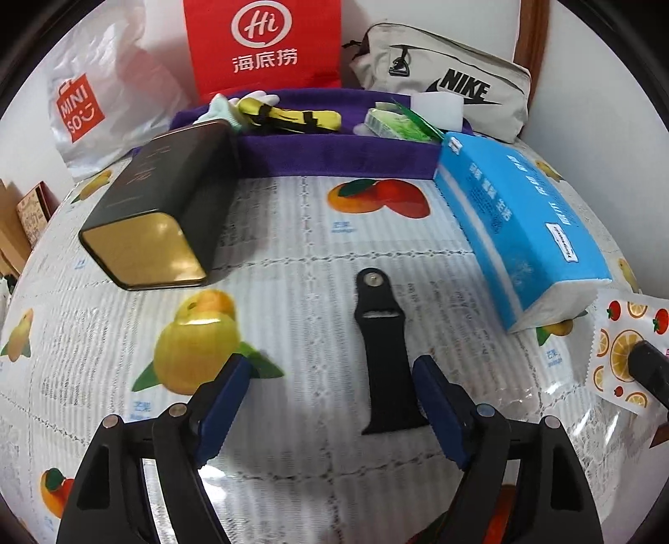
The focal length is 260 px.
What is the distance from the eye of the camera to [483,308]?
0.463 ft

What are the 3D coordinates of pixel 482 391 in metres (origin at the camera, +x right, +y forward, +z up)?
(0.080, 0.111, -0.053)

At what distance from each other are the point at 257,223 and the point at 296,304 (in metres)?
0.075

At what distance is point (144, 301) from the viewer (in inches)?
5.46

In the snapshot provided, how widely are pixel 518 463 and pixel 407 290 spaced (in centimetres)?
12.5

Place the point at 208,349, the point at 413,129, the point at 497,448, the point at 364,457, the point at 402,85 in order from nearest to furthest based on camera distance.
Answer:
1. the point at 497,448
2. the point at 364,457
3. the point at 208,349
4. the point at 413,129
5. the point at 402,85

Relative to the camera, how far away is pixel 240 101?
18.9cm

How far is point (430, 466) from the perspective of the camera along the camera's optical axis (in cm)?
9.2

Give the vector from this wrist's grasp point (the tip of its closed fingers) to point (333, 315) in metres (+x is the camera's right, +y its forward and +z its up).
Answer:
(0.002, 0.007, 0.021)

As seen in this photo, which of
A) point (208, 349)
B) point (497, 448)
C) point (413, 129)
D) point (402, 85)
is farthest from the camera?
point (402, 85)

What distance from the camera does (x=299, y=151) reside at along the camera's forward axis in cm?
19.2

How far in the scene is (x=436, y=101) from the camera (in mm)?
229

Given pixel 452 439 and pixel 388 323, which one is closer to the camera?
pixel 452 439

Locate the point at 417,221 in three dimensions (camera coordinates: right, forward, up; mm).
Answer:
(66, 183, 52)

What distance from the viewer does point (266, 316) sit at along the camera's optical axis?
13.6 centimetres

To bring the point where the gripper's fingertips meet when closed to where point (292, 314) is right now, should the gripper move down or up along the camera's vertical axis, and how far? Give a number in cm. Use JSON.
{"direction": "up", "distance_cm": 2.2}

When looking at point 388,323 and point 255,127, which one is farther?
point 255,127

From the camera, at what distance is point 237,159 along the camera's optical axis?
0.616 ft

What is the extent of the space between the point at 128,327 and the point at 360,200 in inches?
7.56

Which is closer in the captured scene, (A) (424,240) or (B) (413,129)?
(A) (424,240)

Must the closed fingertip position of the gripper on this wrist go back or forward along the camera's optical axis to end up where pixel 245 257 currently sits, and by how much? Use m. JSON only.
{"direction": "forward", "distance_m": 0.028}

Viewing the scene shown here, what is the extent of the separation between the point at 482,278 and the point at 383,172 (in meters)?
0.125

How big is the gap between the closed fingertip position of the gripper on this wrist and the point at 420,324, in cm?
5.3

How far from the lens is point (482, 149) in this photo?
150 millimetres

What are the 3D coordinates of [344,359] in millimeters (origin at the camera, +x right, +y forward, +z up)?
(7, 123, -34)

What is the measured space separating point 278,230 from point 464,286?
0.131m

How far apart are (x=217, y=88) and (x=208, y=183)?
30.6 centimetres
